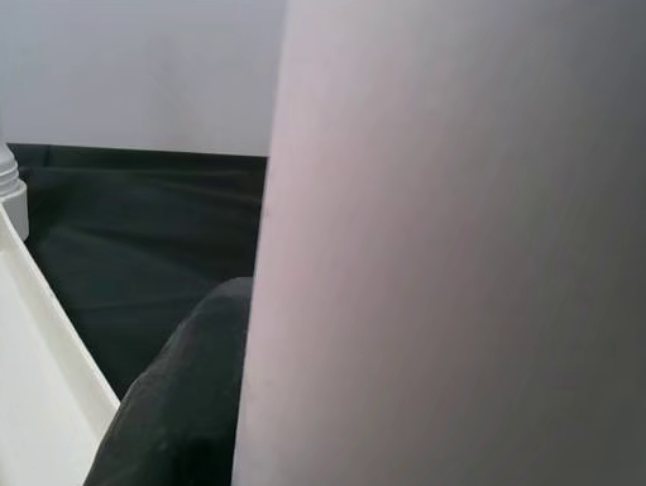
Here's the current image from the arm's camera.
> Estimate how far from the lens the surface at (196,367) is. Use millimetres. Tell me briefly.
64 millimetres or so.
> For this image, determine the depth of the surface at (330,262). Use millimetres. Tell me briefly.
Maybe 54 millimetres.
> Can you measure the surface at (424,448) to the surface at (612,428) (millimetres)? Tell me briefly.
approx 20 millimetres
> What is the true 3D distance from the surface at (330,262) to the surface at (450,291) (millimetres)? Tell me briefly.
I get 13 millimetres.
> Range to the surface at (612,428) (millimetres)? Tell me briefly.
It's about 56 millimetres away.
